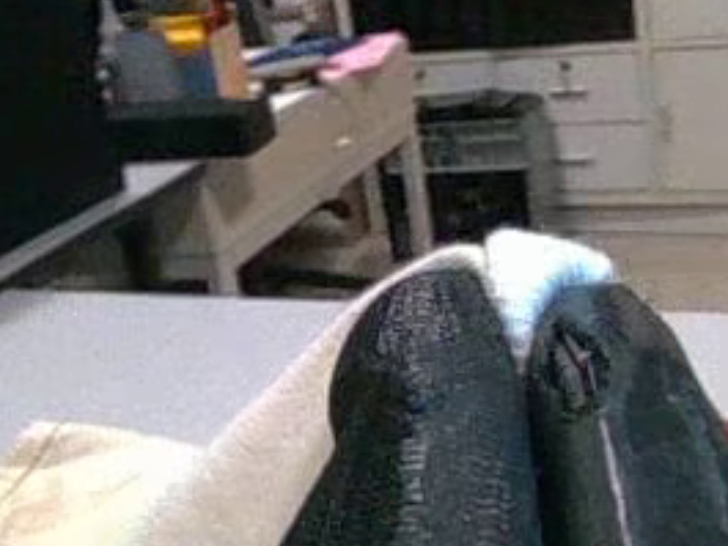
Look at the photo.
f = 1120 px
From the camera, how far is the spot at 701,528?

63 mm

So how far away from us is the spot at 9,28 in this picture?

921 mm

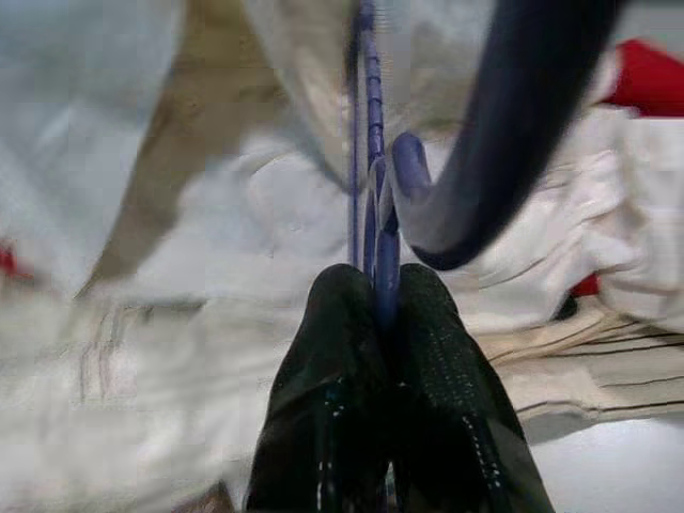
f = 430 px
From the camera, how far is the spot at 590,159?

211 mm

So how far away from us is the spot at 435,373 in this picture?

62 mm

